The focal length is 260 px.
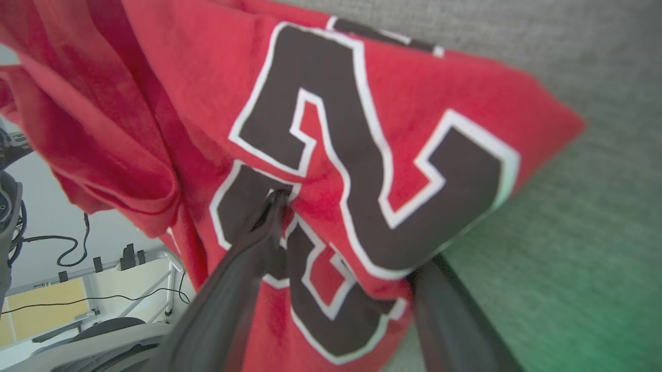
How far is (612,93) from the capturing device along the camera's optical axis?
0.05m

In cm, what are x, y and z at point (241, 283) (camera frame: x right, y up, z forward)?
(-2.5, -2.8, 7.1)

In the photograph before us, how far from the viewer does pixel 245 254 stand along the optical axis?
0.254 feet

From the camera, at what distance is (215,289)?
2.64 inches

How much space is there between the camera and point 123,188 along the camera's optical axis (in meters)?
0.13

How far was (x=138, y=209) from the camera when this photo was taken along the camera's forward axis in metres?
0.12

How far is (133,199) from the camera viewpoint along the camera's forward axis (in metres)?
0.12

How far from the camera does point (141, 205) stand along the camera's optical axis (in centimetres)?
12.2

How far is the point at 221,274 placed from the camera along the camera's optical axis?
0.07m

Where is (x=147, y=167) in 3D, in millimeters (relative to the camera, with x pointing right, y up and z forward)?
(-91, 8, 126)

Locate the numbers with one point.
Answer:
[361, 104]
